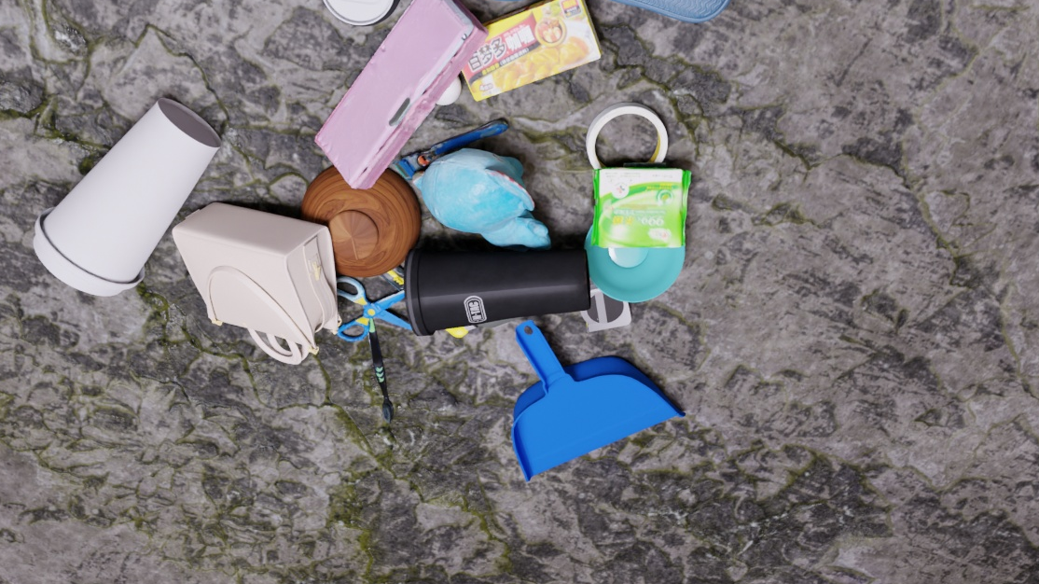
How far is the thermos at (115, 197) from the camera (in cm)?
98.5
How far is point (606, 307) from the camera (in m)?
1.105
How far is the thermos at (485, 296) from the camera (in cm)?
100.7
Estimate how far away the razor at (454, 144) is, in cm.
100.8
